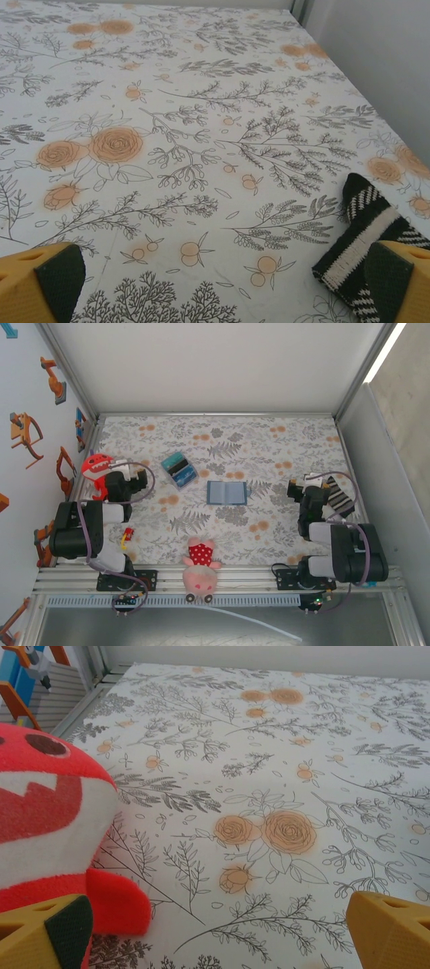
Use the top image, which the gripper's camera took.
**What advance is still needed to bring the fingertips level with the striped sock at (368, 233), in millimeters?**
68 millimeters

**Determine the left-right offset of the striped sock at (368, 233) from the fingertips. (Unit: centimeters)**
9 centimeters to the right

